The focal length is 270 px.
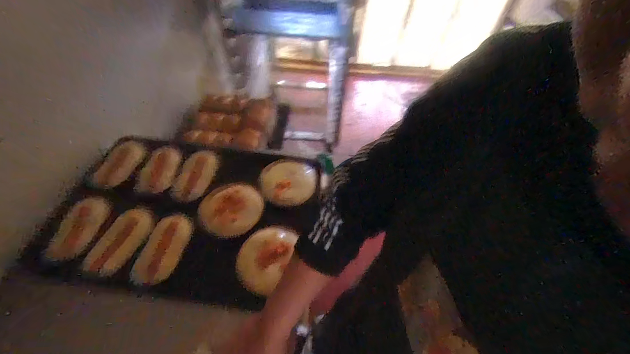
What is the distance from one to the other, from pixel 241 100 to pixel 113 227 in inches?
26.75

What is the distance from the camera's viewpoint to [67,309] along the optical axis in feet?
1.760

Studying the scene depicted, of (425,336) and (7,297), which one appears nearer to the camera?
(425,336)

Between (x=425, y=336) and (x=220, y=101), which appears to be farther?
(x=220, y=101)

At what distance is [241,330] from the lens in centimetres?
46.1

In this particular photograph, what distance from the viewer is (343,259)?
44.4 centimetres

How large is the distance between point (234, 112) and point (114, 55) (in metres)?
0.481

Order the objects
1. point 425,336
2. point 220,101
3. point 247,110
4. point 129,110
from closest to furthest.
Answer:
point 425,336 → point 129,110 → point 220,101 → point 247,110

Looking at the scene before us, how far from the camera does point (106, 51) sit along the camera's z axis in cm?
67.4

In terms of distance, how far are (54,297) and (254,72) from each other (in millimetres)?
871

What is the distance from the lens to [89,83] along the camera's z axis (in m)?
0.747

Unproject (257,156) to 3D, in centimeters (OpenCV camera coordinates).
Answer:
(-15.8, -5.4, 75.1)

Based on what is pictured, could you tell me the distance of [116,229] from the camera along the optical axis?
0.642 metres

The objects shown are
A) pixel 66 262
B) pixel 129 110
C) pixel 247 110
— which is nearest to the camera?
pixel 66 262

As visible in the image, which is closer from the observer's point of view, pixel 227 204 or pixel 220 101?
pixel 227 204

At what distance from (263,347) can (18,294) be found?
473 millimetres

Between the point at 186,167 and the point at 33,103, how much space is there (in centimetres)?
41.4

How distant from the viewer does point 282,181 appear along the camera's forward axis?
2.416 ft

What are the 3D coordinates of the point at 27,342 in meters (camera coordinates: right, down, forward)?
(-0.506, 0.292, 0.483)

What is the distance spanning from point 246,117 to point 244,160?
1.512 feet

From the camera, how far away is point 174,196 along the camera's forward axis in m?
0.710

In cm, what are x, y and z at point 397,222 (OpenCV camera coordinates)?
(12.6, 7.0, 42.3)

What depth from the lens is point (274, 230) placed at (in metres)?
0.635
